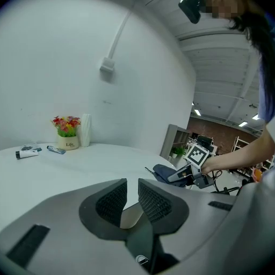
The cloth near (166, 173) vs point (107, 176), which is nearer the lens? Point (107, 176), I think.
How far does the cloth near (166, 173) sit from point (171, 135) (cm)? Roughly 92.7 centimetres.
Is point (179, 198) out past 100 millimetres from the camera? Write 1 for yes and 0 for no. 0
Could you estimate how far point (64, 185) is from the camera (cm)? 18.5 centimetres or so.
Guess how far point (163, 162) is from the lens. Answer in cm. 52.9 centimetres.
